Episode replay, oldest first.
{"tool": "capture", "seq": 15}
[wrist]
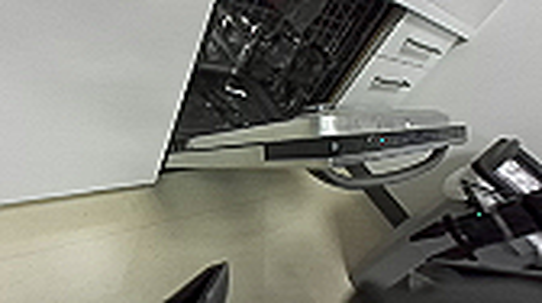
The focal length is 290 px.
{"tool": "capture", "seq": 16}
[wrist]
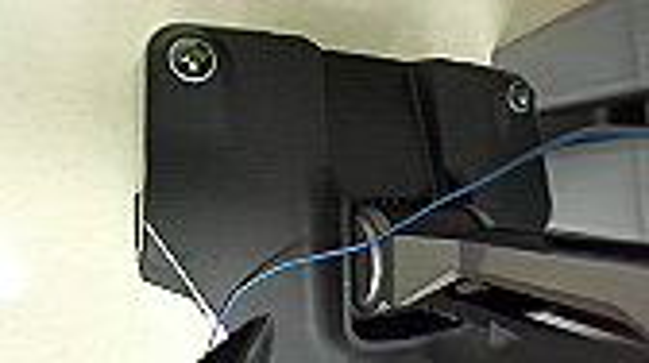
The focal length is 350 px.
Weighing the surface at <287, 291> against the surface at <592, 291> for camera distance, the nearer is the surface at <592, 291>.
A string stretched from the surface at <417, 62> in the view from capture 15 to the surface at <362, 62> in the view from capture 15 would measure 34 centimeters.
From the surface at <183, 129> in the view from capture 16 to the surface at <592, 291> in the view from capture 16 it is 41 centimeters.
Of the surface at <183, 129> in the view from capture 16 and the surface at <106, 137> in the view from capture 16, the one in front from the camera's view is the surface at <183, 129> in the view from capture 16.
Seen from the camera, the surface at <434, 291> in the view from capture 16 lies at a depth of 35 centimeters.
